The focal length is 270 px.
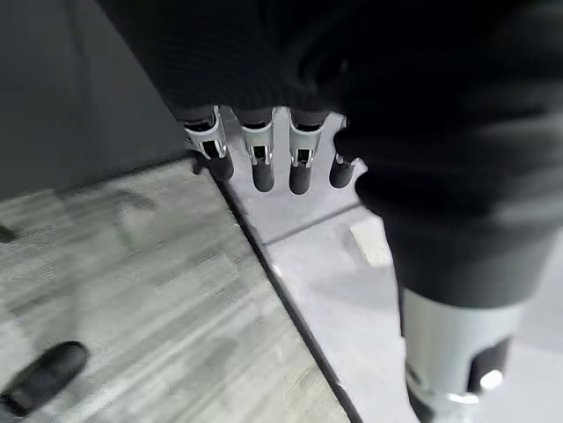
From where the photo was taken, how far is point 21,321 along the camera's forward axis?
18.29 inches

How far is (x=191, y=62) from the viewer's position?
7.0 centimetres

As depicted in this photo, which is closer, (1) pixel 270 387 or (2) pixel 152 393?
(2) pixel 152 393

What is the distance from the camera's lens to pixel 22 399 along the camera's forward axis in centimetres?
42.7

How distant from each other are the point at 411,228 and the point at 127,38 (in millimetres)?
81

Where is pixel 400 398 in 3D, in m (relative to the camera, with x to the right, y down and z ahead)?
(0.250, 0.376, 0.604)

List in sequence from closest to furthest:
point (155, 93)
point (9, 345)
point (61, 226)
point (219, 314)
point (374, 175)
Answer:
1. point (374, 175)
2. point (155, 93)
3. point (9, 345)
4. point (61, 226)
5. point (219, 314)

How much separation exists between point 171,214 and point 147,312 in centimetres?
21.8

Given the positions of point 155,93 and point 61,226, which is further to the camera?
point 61,226

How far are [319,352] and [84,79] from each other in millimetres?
768

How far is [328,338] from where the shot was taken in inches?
27.81

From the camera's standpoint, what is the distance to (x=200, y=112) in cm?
11.5

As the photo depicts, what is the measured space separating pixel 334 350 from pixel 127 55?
71.6cm

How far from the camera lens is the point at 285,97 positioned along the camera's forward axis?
0.076 meters

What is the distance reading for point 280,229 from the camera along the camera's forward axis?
0.665 meters

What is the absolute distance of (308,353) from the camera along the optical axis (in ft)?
2.490

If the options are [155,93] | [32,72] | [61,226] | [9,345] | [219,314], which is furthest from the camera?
[219,314]

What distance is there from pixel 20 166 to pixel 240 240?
51.4 centimetres

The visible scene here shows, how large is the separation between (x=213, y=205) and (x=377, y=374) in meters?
0.560

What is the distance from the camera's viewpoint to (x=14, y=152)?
204 millimetres

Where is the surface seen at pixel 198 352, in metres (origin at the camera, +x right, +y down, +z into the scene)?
(-0.193, 0.274, 0.601)

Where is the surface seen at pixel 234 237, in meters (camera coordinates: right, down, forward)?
(-0.137, 0.027, 0.714)
